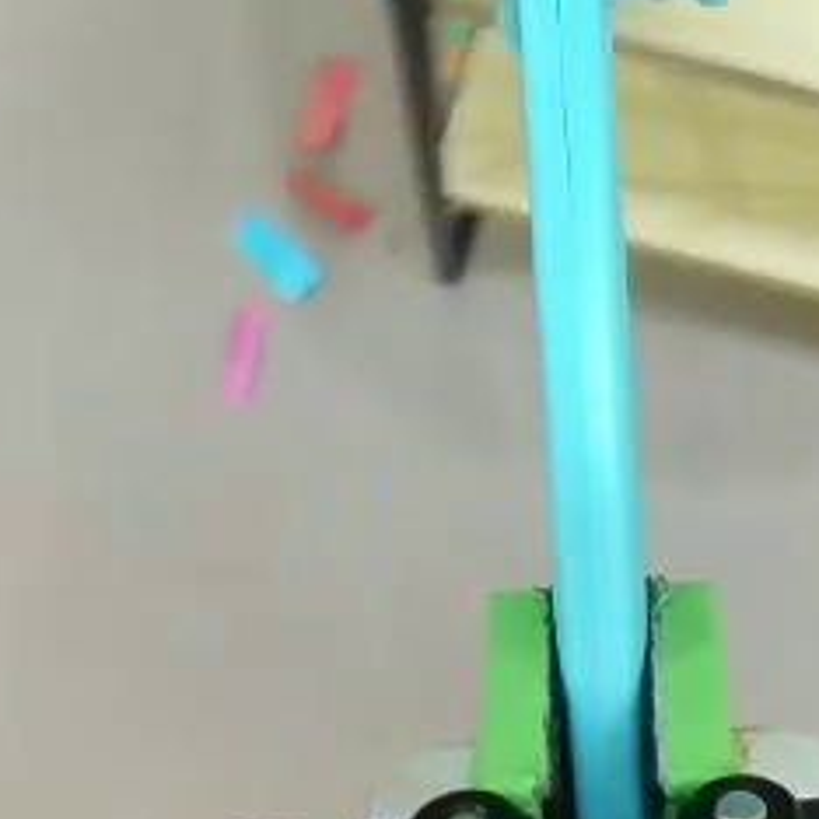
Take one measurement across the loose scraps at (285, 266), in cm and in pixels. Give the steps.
Physical size ≈ 5.3 cm
Edges: (239, 220), (311, 292)
Size in pixels = √((311 - 239)² + (292 - 220)²) = 102 px
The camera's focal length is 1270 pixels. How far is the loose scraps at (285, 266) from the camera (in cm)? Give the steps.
Distance from the camera = focal length × physical size / size in pixels = 1270 × 5.3 / 102 = 66.0 cm
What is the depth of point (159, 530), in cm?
60.6
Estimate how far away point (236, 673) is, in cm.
59.3
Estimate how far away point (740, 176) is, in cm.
47.7
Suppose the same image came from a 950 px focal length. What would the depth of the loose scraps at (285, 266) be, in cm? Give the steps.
Distance from the camera = focal length × physical size / size in pixels = 950 × 5.3 / 102 = 49.4 cm
